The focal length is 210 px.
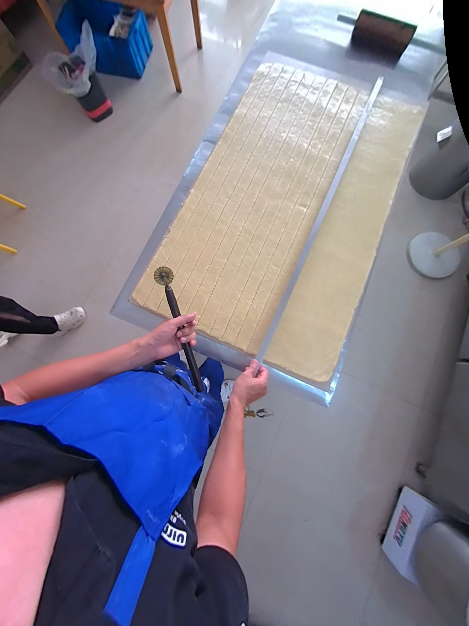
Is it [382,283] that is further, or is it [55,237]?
[55,237]

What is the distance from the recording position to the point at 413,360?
143.8 cm

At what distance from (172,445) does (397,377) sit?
67.83 inches

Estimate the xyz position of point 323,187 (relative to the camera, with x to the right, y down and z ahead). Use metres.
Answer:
(0.329, -0.461, 0.787)

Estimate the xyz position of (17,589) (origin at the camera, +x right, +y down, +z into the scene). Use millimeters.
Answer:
(-135, 172, 133)

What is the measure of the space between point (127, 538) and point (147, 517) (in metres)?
0.023

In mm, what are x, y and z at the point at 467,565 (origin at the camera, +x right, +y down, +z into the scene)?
(962, 1041, 883)

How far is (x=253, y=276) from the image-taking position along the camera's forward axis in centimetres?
73.1

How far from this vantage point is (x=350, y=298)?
696 mm

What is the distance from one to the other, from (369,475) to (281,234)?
167.5 centimetres

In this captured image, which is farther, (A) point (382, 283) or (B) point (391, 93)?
(A) point (382, 283)

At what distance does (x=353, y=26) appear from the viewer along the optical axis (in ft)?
3.045

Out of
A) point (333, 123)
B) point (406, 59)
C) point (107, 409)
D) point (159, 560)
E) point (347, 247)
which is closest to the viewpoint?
point (159, 560)

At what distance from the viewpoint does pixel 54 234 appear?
1.762 metres

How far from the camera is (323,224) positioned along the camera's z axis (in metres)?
0.757

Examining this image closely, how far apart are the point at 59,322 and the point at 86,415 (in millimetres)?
1519

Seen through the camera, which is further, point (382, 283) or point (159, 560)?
point (382, 283)

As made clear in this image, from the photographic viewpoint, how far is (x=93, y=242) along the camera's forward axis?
5.830 ft

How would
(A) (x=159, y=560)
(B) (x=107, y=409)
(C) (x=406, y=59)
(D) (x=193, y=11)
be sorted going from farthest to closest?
1. (D) (x=193, y=11)
2. (C) (x=406, y=59)
3. (B) (x=107, y=409)
4. (A) (x=159, y=560)

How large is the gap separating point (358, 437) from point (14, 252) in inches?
117.27

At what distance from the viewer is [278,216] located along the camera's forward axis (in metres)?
0.770

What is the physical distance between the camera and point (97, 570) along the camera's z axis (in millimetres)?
141

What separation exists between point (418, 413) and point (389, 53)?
1.891 metres
